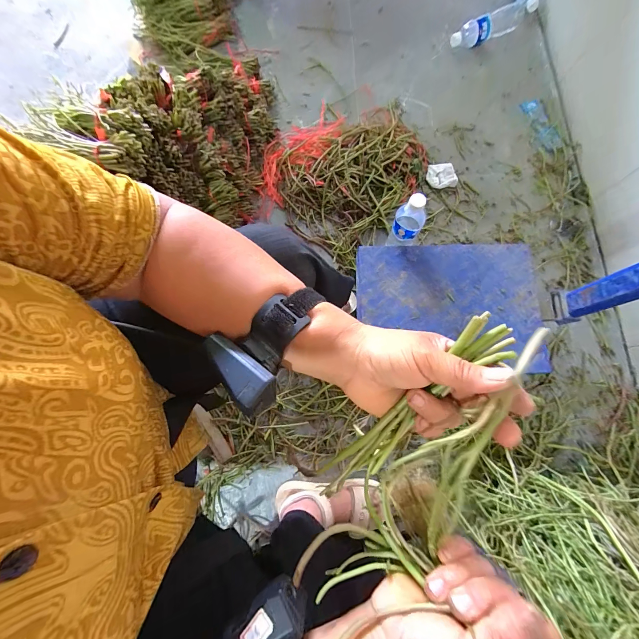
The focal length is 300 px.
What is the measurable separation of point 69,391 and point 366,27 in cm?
134.1

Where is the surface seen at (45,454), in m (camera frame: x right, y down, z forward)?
(-0.133, 0.066, 0.145)

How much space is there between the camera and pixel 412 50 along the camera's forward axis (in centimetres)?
98.8

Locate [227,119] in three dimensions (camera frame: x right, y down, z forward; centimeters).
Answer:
(-22.9, -49.6, 73.9)

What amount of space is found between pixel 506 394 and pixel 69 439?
255 millimetres

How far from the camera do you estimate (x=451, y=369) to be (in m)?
0.198

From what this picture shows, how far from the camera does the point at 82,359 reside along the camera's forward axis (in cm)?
17.0

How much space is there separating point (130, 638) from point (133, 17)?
1569mm

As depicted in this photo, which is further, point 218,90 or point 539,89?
point 539,89

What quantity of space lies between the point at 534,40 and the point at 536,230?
69.3 centimetres

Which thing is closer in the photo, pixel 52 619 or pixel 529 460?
pixel 52 619

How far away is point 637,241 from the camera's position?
723 mm

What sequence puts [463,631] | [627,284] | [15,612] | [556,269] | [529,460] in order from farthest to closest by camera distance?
[556,269] → [529,460] → [627,284] → [463,631] → [15,612]

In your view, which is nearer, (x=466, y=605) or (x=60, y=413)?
(x=60, y=413)

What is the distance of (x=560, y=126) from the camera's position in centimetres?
89.1

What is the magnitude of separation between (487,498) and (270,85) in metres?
1.199

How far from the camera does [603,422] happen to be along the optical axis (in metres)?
0.712

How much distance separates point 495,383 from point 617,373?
33.12 inches

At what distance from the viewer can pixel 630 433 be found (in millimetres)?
702

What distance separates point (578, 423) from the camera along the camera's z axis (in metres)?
0.715

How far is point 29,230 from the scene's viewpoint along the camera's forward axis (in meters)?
0.165

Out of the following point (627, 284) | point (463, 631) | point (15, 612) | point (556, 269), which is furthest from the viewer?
point (556, 269)

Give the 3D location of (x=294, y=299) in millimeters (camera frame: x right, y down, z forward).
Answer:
(-20, -16, 237)
